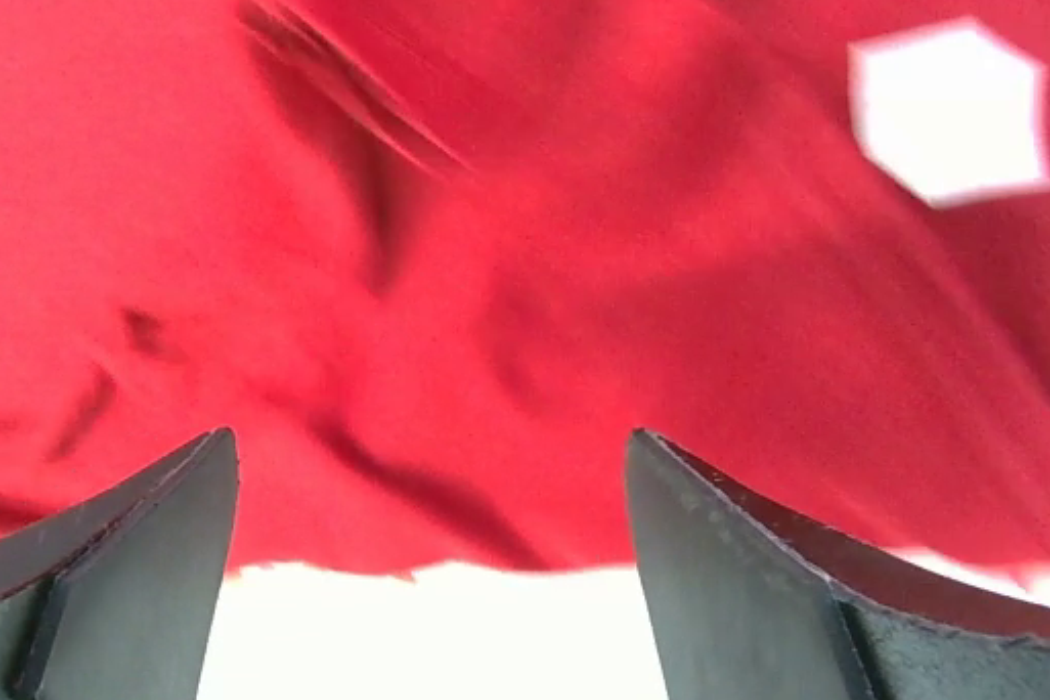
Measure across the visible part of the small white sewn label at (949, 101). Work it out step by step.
Physical size ≈ 3.7 cm
Opposite edges: (937, 25), (966, 201)
Size in the image = √((966 − 937)² + (201 − 25)²) = 178 px
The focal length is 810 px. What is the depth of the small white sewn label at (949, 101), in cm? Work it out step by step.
Depth = focal length × physical size ÷ size in the image = 810 × 3.7 ÷ 178 = 16.8 cm
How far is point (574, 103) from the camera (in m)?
0.20
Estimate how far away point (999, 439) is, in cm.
18.0
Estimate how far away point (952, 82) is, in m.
0.17
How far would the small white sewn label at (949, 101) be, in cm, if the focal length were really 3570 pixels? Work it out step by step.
Depth = focal length × physical size ÷ size in the image = 3570 × 3.7 ÷ 178 = 74.2 cm
